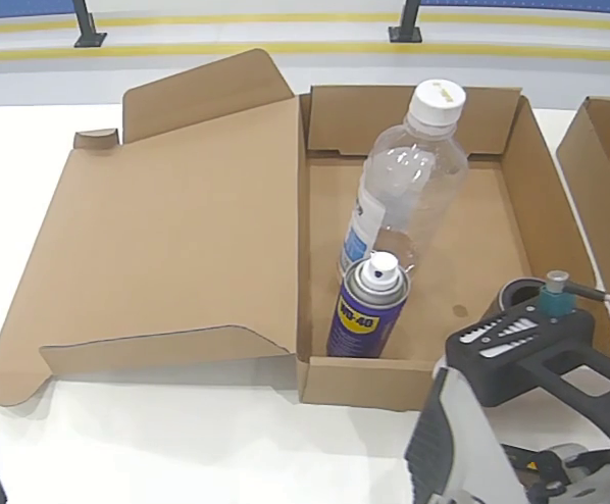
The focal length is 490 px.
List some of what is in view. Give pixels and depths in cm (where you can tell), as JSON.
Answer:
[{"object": "blue spray can", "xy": [366, 315], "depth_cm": 35.0}, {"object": "white tabletop", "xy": [156, 476], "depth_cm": 33.1}, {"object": "clear bottle", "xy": [404, 181]}]

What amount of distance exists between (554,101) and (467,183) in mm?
1834

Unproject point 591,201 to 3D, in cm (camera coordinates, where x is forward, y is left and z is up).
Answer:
(52.4, -25.8, 4.3)

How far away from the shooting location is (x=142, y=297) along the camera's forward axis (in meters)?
0.398

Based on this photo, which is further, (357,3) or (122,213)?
(357,3)

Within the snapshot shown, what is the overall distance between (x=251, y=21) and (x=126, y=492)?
2.468 meters

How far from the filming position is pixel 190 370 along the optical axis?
0.393 m

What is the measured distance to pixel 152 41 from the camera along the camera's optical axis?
2.342m

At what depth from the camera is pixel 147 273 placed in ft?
1.363

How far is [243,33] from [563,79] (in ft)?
4.338

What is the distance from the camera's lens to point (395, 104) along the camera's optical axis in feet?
1.819

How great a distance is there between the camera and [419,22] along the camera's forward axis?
248.5cm

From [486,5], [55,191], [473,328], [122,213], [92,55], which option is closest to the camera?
[473,328]

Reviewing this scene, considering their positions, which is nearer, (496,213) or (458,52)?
(496,213)

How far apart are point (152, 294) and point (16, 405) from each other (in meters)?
0.142

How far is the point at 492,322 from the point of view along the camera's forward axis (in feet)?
0.940

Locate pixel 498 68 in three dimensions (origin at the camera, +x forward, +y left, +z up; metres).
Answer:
(2.308, -0.754, 0.720)

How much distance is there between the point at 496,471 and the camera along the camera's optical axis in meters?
0.093
